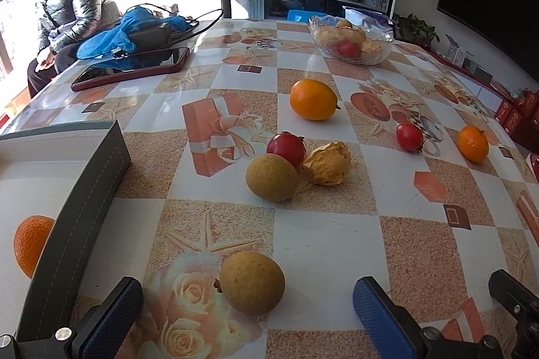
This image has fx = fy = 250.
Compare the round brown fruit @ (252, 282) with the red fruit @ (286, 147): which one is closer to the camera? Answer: The round brown fruit sits closer.
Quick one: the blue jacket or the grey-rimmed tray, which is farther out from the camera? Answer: The blue jacket.
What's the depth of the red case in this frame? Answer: It's 25.1 centimetres away.
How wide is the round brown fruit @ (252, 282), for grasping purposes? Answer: My estimate is 2.8 centimetres.
